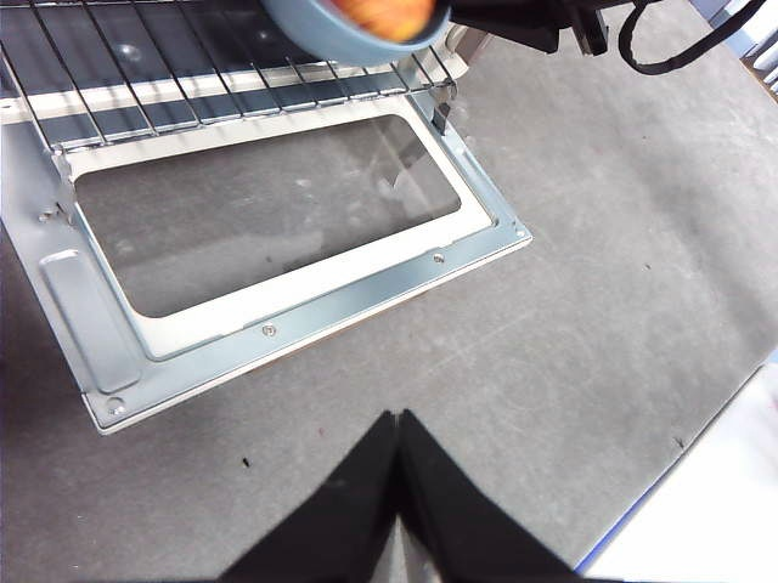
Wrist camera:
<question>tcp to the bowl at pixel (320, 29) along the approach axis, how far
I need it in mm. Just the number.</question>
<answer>240</answer>
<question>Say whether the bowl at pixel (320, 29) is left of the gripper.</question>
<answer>yes</answer>
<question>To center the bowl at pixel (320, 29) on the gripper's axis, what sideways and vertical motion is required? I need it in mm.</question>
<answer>left 45, up 101</answer>
